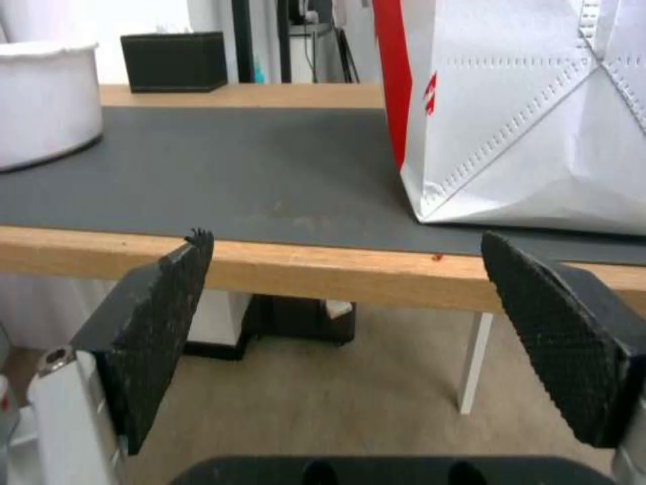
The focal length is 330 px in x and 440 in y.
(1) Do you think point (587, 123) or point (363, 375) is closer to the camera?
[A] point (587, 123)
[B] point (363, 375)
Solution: [A]
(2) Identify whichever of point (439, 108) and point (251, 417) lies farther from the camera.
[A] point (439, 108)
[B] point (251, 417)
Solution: [B]
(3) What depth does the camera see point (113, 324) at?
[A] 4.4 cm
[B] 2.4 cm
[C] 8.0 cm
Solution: [C]
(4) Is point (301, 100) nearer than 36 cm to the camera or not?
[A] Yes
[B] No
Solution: [B]
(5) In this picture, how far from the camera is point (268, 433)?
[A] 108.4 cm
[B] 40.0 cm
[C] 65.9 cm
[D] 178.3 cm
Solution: [A]
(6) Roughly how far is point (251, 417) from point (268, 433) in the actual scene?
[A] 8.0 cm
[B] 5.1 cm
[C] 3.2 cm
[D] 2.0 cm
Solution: [A]
